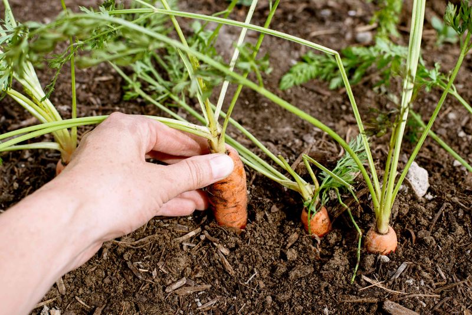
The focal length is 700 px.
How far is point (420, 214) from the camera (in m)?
0.613
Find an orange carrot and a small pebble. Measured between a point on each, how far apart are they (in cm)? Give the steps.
Orange carrot: pixel (230, 196), depth: about 59.4 cm
Small pebble: pixel (418, 179), depth: about 63.8 cm
Offset across the image: about 17.1 cm
Depth offset = 63.8 - 59.4 = 4.4 cm
Distance = sqrt(offset across the image^2 + depth offset^2) = sqrt(17.1^2 + 4.4^2) = 17.7 cm
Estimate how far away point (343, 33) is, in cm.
85.6
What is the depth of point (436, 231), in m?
0.602
